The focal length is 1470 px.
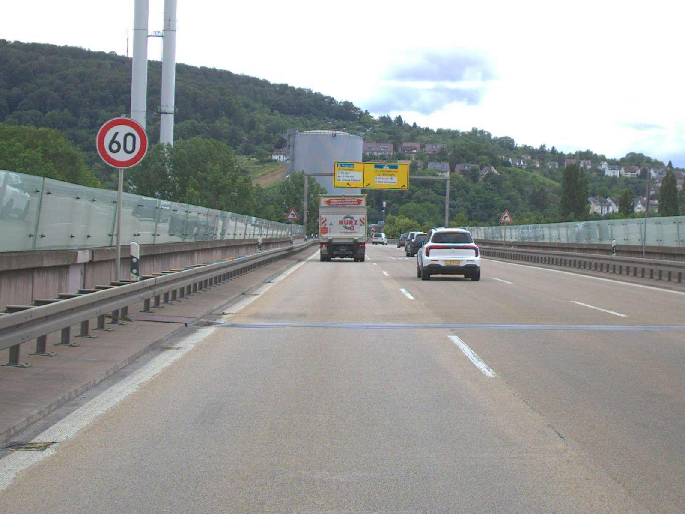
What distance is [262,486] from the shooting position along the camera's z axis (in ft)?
29.2

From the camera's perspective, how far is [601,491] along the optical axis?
881 cm

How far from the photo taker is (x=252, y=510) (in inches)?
319

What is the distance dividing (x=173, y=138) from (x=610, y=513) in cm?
1414

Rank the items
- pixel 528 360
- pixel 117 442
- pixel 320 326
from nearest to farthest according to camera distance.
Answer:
1. pixel 117 442
2. pixel 528 360
3. pixel 320 326

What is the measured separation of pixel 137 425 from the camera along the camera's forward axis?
458 inches

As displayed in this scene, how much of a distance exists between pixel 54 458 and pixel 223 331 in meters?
12.0

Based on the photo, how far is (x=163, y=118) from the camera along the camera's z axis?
69.9 ft

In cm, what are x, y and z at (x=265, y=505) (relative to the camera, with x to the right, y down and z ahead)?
(-44, 140, 834)

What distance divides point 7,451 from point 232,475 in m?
1.88

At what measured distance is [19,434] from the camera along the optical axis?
1073 centimetres

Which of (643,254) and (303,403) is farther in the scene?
(643,254)

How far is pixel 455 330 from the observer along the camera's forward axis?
22804mm

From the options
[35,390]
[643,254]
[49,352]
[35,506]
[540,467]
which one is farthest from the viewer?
[643,254]

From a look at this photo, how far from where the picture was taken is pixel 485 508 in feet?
27.3

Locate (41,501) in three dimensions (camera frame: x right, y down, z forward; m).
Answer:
(-1.71, 1.38, 8.34)

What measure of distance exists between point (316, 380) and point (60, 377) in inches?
103

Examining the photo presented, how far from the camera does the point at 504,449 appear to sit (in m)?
10.5

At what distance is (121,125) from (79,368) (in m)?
7.05

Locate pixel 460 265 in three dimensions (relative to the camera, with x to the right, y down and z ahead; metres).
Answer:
(3.63, 0.26, 45.29)

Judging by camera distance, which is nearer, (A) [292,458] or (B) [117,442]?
(A) [292,458]

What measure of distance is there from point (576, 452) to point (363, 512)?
2837 mm

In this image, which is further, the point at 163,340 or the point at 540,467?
the point at 163,340
